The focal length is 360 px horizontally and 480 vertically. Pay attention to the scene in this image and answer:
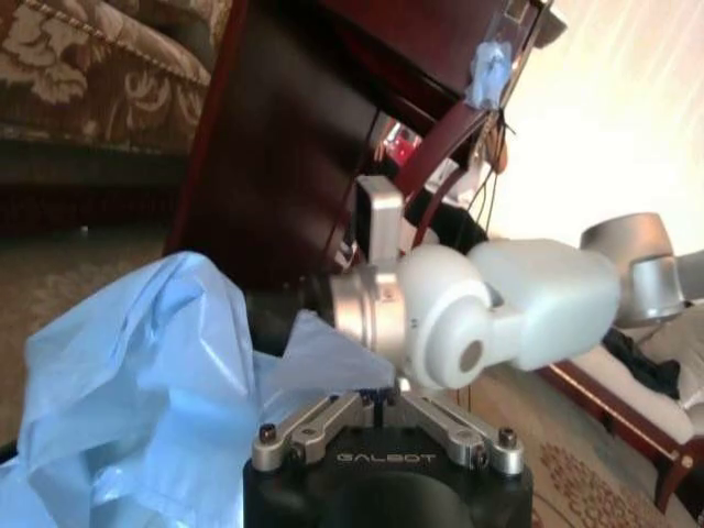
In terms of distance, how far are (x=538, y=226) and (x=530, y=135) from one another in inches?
19.83

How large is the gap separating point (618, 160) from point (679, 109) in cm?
38.6

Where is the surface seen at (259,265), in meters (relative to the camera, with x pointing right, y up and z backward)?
(-0.287, 0.006, -1.041)

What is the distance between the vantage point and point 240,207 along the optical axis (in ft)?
2.697

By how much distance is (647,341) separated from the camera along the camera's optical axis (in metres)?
2.133

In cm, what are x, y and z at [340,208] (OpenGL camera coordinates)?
(-7.7, 19.7, -157.4)

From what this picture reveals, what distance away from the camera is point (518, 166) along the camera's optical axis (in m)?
2.683

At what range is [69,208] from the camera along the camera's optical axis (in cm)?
84.6

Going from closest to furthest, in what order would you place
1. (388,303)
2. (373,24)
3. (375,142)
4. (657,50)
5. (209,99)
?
1. (388,303)
2. (373,24)
3. (209,99)
4. (375,142)
5. (657,50)

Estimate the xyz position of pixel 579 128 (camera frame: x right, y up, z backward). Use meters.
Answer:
(1.568, 0.745, -2.532)

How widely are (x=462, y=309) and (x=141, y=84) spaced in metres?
0.863

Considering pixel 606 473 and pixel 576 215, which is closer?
pixel 606 473

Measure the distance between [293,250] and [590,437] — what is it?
2.045m

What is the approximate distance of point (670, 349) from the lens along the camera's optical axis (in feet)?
6.669

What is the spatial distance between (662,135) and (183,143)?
2.912 m

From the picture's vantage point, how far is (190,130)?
1.010 m

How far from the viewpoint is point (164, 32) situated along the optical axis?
1076 mm

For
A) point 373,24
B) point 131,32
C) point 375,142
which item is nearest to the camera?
point 373,24

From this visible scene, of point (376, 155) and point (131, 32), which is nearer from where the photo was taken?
point (131, 32)

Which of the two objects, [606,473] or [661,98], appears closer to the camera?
[606,473]

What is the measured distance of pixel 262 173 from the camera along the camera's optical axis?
2.788ft

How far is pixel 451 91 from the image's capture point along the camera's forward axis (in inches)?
21.47

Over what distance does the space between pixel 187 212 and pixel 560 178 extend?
2676 millimetres
